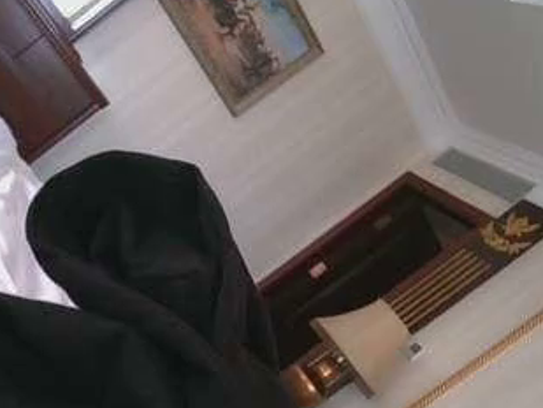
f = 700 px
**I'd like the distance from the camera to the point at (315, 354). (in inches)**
about 129.7 in

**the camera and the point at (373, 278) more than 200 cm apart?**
yes

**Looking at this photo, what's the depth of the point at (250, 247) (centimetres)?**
about 423.2 cm

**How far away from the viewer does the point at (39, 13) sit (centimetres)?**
about 292.9 cm

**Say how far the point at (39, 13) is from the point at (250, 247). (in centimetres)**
about 187.7 cm

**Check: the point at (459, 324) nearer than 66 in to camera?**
no

